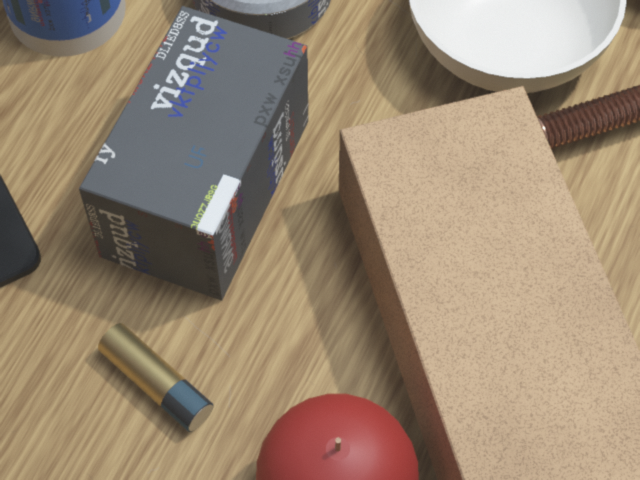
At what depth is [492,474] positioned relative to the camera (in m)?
0.592

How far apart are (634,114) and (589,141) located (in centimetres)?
3.0

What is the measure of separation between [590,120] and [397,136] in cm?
11.8

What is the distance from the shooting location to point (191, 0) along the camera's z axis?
800 mm

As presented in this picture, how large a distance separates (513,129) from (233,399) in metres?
0.197

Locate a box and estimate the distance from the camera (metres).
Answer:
[198, 152], 0.663 metres

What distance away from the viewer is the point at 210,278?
2.241ft

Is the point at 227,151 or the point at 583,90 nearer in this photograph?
the point at 227,151

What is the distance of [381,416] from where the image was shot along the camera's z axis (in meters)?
0.607

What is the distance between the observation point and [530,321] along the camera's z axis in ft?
2.064

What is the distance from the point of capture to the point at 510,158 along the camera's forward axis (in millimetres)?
674

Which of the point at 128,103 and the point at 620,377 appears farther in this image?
the point at 128,103

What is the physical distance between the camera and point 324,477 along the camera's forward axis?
584 mm

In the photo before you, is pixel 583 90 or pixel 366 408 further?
pixel 583 90

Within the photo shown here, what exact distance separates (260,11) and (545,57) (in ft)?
0.546

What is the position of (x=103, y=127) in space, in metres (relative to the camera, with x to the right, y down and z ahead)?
(-0.122, -0.063, 0.756)

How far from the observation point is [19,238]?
711 mm

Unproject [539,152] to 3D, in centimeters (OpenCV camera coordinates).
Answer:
(11.1, -4.4, 67.6)
